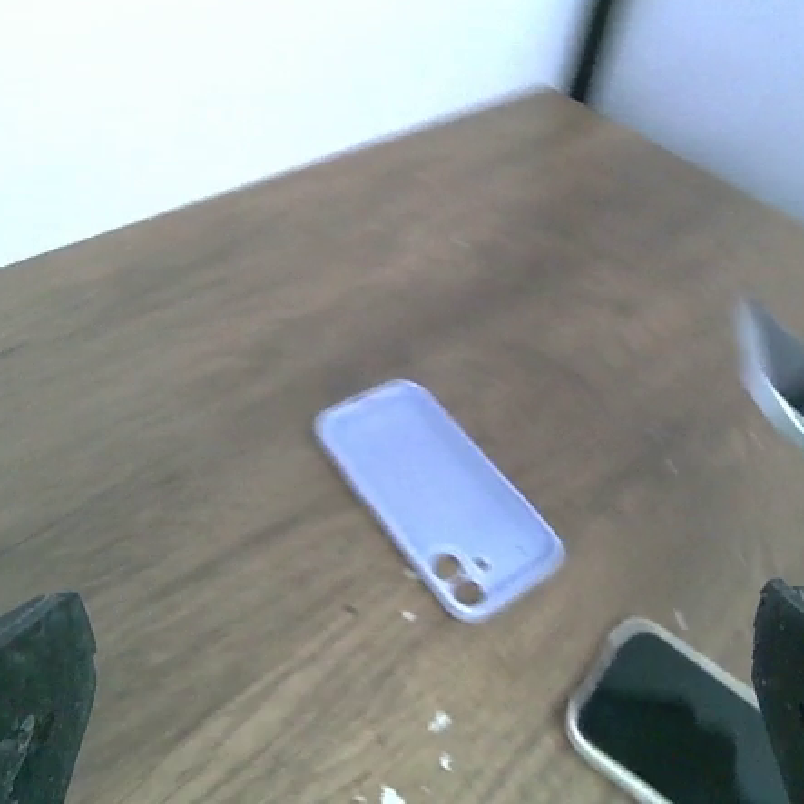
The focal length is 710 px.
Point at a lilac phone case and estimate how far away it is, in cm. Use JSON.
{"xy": [432, 487], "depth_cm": 41.3}
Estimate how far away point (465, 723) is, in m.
0.329
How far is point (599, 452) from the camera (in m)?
0.451
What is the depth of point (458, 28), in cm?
67.4
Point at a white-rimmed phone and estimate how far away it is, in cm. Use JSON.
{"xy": [661, 721], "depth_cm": 32.7}
